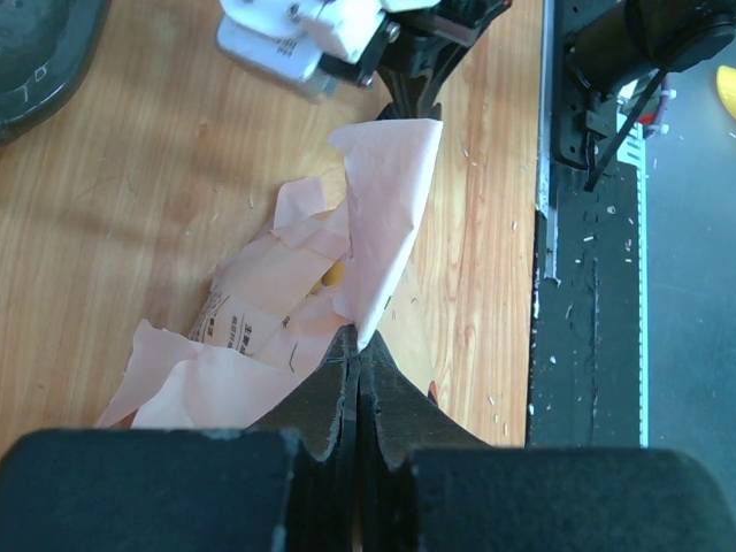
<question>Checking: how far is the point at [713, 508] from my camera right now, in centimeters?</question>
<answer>roughly 3.1cm</answer>
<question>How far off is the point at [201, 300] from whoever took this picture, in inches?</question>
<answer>roughly 11.1in</answer>
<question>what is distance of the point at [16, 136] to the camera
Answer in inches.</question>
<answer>roughly 8.1in</answer>
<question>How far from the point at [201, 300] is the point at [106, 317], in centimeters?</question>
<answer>roughly 4.9cm</answer>
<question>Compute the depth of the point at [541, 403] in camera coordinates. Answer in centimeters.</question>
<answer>roughly 37.7cm</answer>
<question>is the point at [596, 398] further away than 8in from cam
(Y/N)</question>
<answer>Y</answer>
